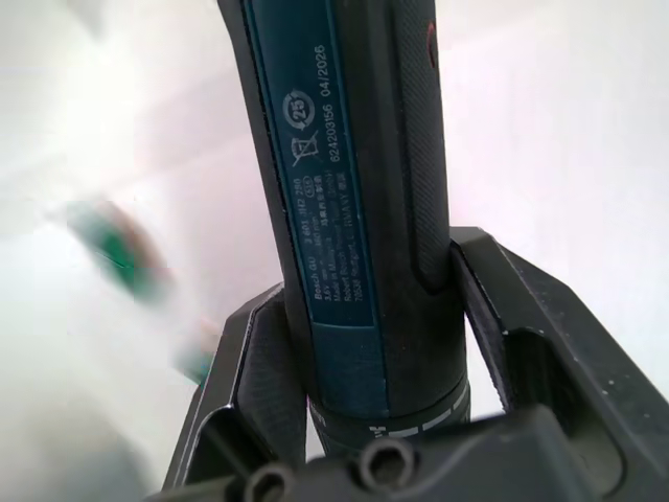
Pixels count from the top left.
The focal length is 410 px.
Prompt: What's the depth of pixel (394, 66) in this frame?
Response: Its depth is about 2.4 inches.

Prompt: Tell me the distance from the camera to pixel (333, 162).
Response: Its depth is about 2.5 inches.

Prompt: Range to pixel (392, 85)?
Response: It's 2.4 inches away.

Prompt: Estimate depth: pixel (486, 257).
Response: It's roughly 2.8 inches from the lens.

